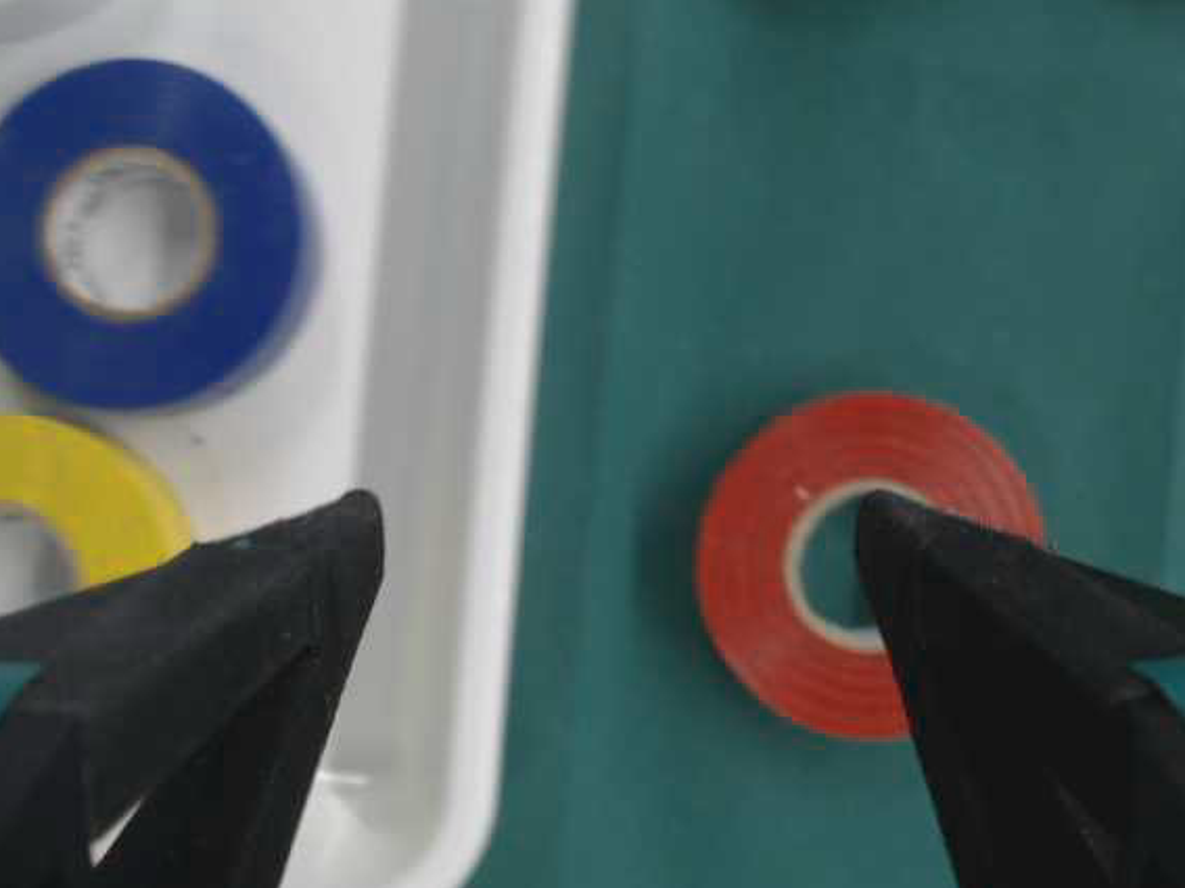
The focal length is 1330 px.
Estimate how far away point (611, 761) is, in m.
0.301
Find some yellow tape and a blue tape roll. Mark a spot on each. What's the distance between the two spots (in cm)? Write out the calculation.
Yellow tape: pixel (111, 512), depth ≈ 28.1 cm
Blue tape roll: pixel (88, 358), depth ≈ 28.3 cm
Difference across the image ≈ 3.3 cm
Depth difference = 28.3 - 28.1 = 0.2 cm
Total distance = sqrt(difference across the image^2 + depth difference^2) = sqrt(3.3^2 + 0.2^2) = 3.3 cm
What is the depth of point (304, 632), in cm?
13.8
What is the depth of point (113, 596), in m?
0.121
